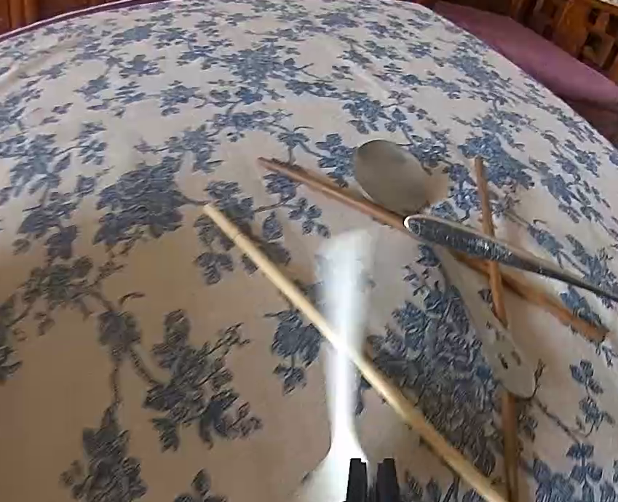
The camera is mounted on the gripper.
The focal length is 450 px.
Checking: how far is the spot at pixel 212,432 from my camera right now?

Approx. 0.144 metres

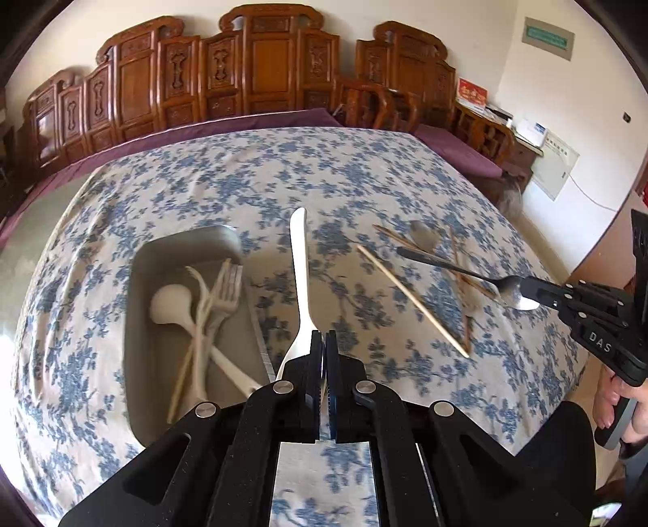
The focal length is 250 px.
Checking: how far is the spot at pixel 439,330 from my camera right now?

Approx. 0.259 metres

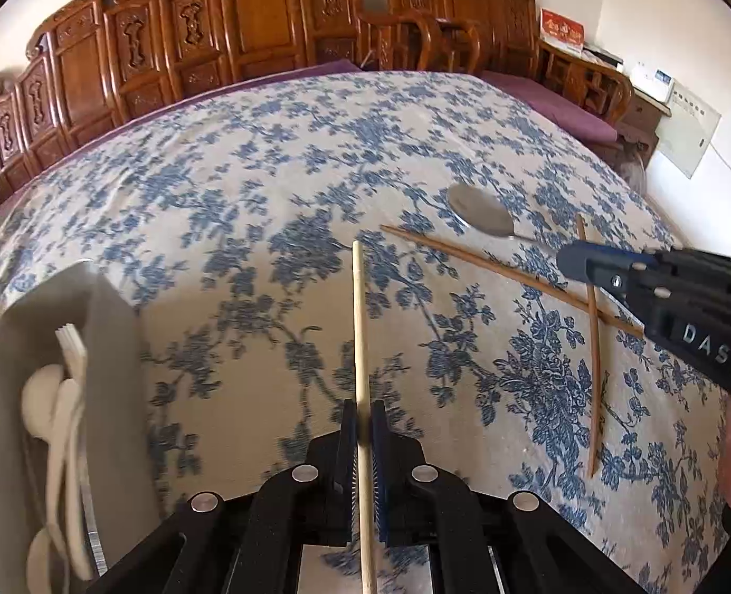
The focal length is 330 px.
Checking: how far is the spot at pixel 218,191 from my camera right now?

Approx. 0.258 metres

